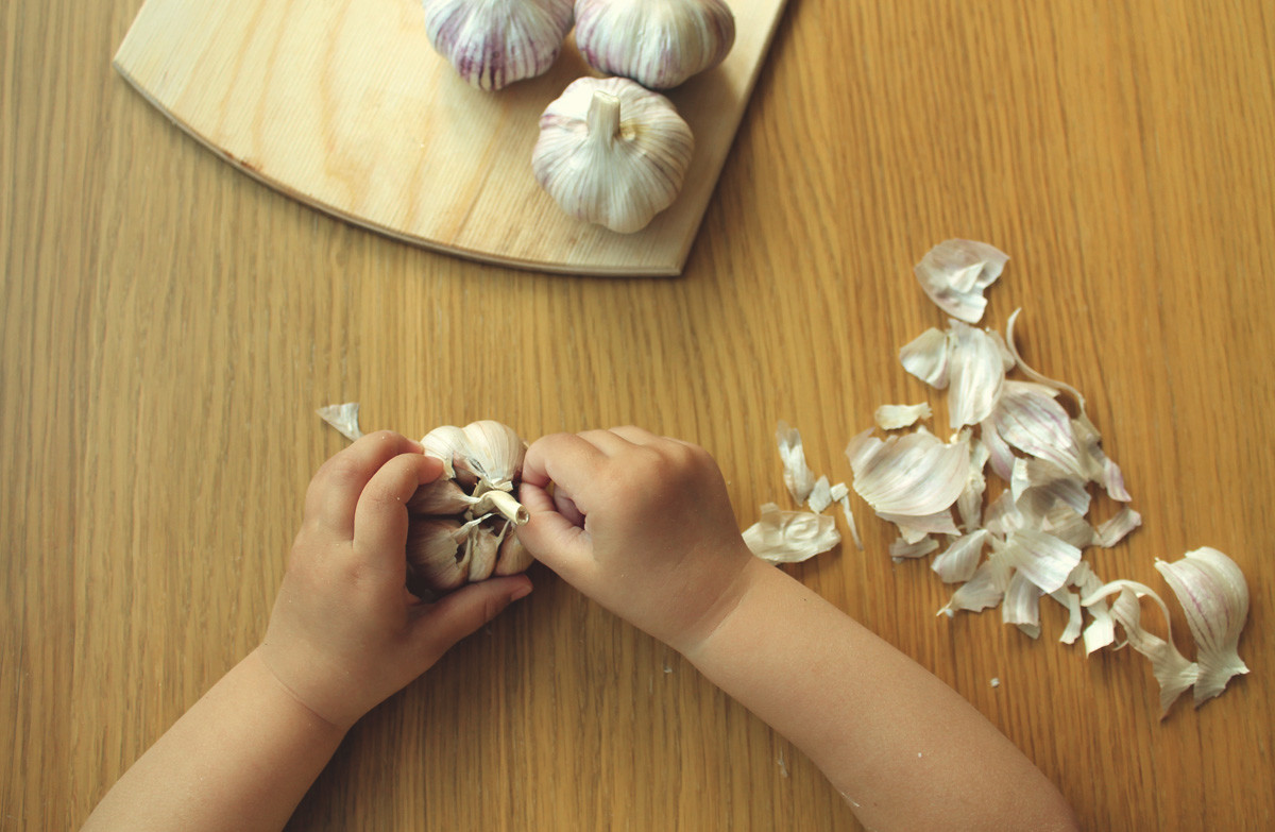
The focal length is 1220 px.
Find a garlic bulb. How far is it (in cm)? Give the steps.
Pixel: (466, 509)
Opposite edges: (446, 591), (490, 420)
Span in the image = √((490 - 446)² + (591 - 420)²) = 177 px
Actual span ≈ 5.5 cm
Depth = focal length × actual span / span in the image = 1220 × 5.5 / 177 = 37.9 cm
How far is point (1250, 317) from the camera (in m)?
0.420
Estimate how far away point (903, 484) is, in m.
0.409
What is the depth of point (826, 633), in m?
0.372
